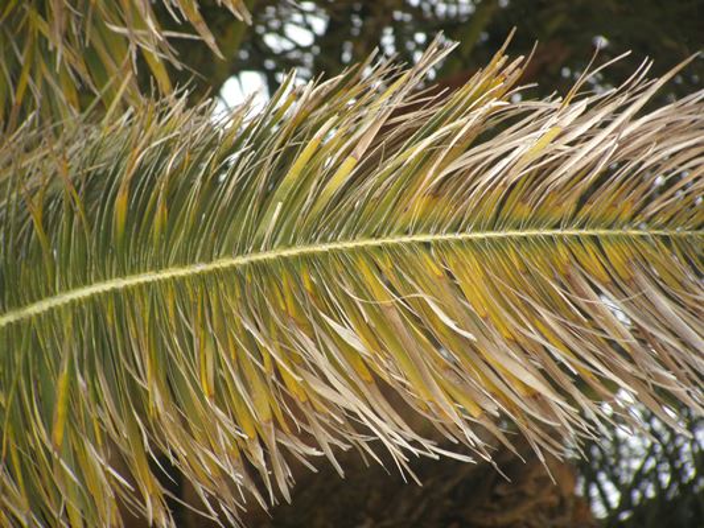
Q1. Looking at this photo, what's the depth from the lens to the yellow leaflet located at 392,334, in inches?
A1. 95.8

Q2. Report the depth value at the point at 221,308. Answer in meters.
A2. 2.471

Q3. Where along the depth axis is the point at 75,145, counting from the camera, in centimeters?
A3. 274.6

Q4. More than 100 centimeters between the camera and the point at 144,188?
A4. yes

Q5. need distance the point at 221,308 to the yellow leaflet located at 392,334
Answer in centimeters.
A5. 28.4

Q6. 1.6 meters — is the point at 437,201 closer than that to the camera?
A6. no

